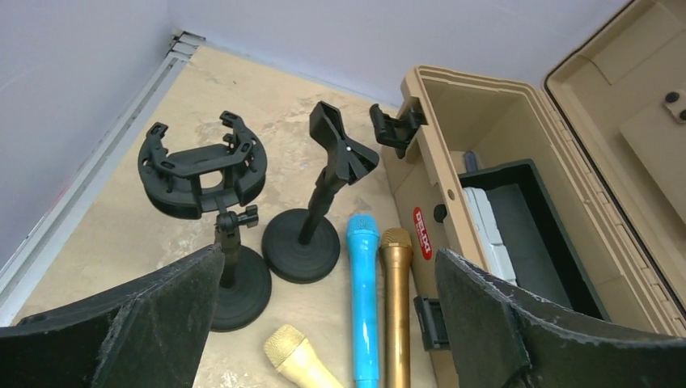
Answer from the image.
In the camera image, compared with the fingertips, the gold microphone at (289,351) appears lower.
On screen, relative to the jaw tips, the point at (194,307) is lower.
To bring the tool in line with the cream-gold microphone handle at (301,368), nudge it left.
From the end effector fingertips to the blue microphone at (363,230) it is 0.335 m.
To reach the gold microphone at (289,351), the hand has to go left.
